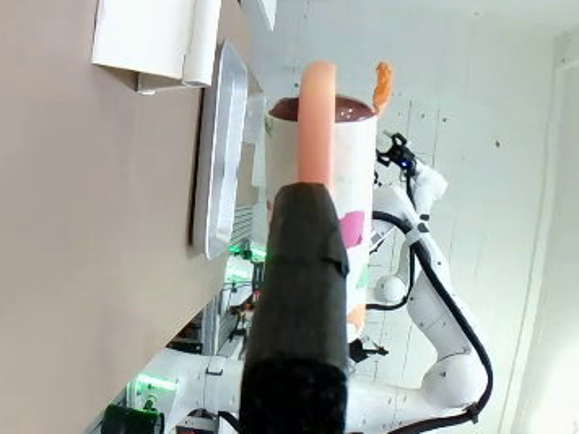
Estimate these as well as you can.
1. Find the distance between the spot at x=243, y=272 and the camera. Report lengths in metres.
2.444m
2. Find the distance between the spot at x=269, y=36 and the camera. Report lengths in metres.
4.145m
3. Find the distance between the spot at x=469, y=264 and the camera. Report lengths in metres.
3.937m
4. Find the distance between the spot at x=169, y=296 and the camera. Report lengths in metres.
0.814m
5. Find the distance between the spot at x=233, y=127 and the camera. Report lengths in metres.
1.160m
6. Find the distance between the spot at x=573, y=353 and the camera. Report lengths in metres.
3.129m
